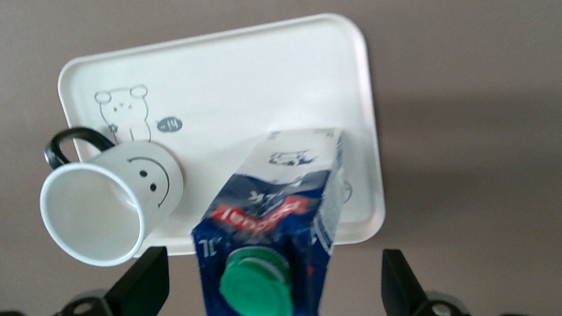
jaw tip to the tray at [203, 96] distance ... 229 millimeters
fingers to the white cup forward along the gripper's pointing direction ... 189 millimeters
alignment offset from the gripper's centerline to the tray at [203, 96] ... left: 85 millimeters, up: 66 millimeters
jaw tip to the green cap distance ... 16 millimeters
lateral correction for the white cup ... left
